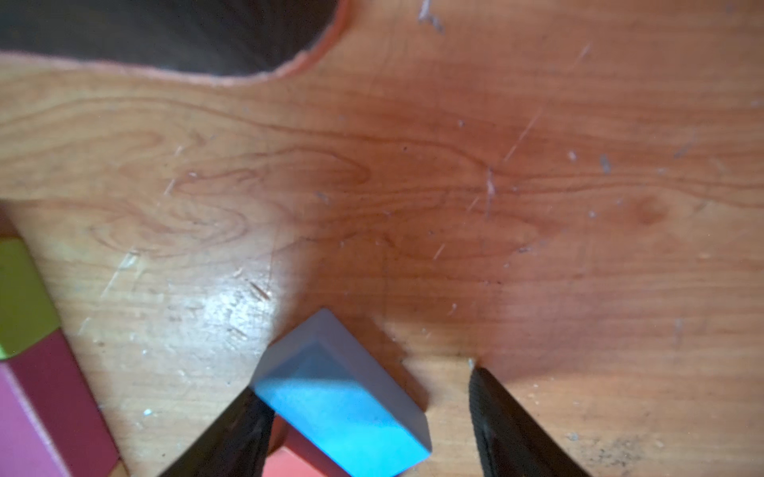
Q1. teleop check: sideways distance from claw to the loose blue block at (343, 396), in mm? Number only. Use signs: + is right.
A1. -10

Q2. How far away from the viewer does the loose blue block at (343, 396) sit, in mm? Number only.
A2. 81

